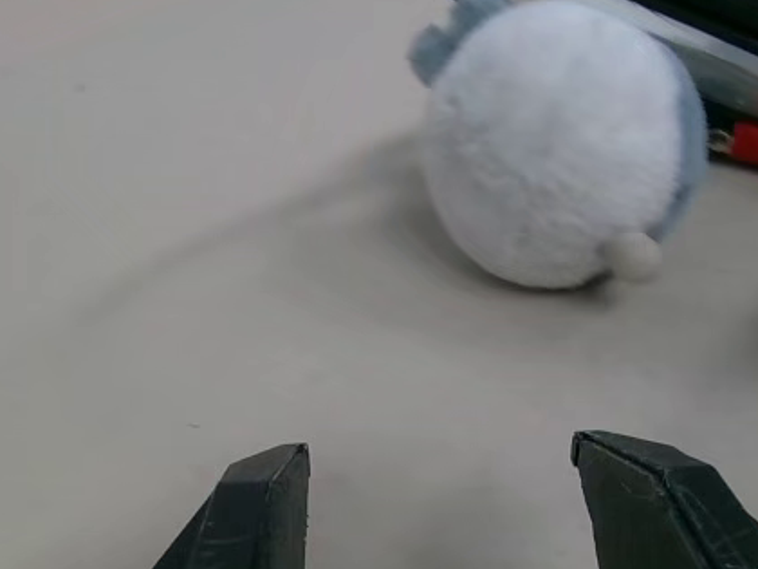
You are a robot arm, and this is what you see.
Input: What does the small white fluffy ball located at (563, 139) measure across, in cm?
Output: 7.1 centimeters
